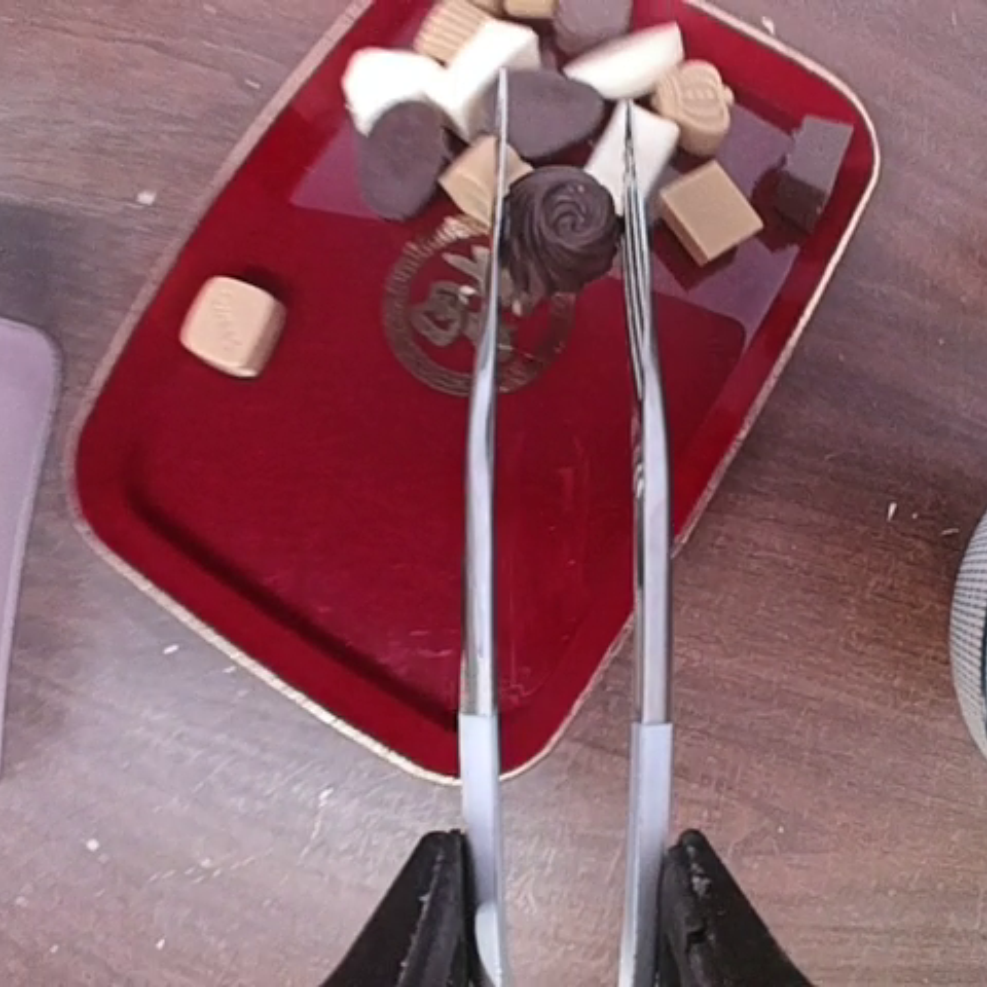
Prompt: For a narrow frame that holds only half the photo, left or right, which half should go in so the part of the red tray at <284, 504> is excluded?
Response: Right

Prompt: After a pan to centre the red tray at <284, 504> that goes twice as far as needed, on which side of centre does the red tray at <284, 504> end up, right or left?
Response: Right

